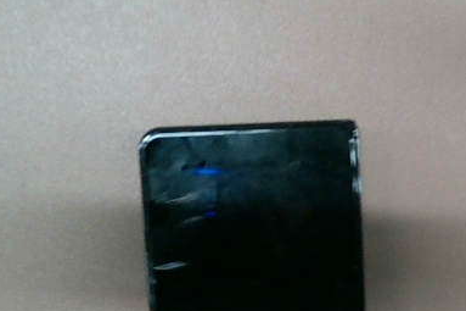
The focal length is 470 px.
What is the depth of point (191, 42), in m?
0.153
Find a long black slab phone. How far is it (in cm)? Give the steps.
Pixel: (256, 260)
Edges: (150, 295), (364, 286)
Size in the image = √((364 − 150)² + (295 − 286)²) = 214 px
Real size ≈ 6.8 cm
Distance = focal length × real size ÷ size in the image = 470 × 6.8 ÷ 214 = 14.9 cm
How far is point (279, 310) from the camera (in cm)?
15.2
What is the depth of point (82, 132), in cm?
15.0
